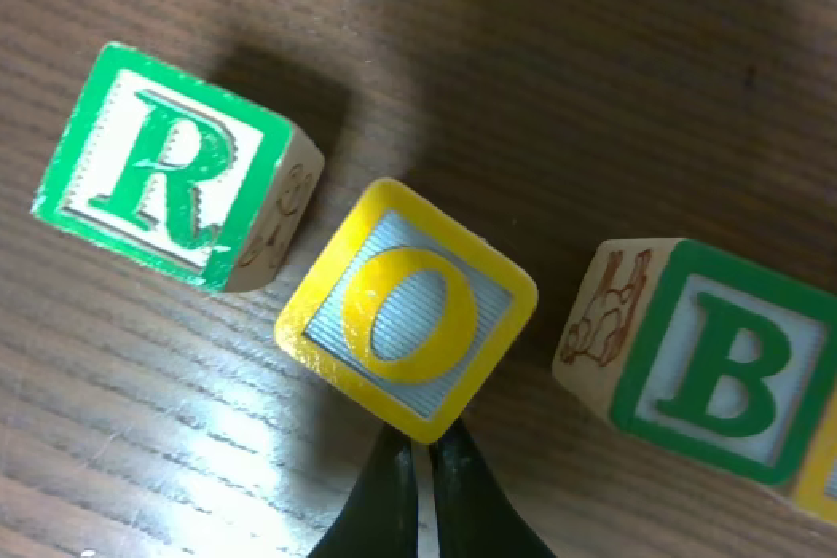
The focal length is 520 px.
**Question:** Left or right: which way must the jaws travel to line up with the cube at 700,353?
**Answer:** right

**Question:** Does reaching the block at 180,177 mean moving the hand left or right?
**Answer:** left

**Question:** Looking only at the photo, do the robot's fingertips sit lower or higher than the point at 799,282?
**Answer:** lower

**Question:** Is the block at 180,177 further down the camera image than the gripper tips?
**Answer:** no

